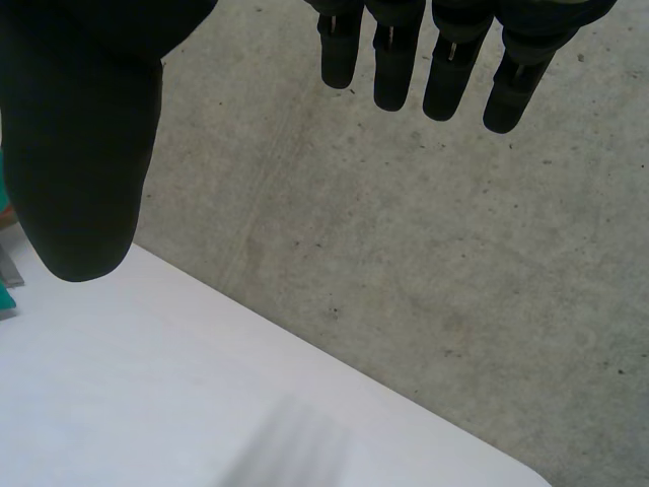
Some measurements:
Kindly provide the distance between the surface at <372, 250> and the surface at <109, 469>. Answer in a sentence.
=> The real-world distance between the surface at <372, 250> and the surface at <109, 469> is approximately 47.0 cm.
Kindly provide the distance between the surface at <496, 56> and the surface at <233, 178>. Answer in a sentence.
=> The real-world distance between the surface at <496, 56> and the surface at <233, 178> is approximately 47.2 cm.
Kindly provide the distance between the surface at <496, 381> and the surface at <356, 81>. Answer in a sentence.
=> The real-world distance between the surface at <496, 381> and the surface at <356, 81> is approximately 54.2 cm.
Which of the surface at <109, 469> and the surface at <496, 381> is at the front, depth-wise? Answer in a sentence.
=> Of the surface at <109, 469> and the surface at <496, 381>, the shallower in depth is the surface at <109, 469>.
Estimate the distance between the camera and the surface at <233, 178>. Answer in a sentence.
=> The distance from the camera to the surface at <233, 178> is 72.6 cm.
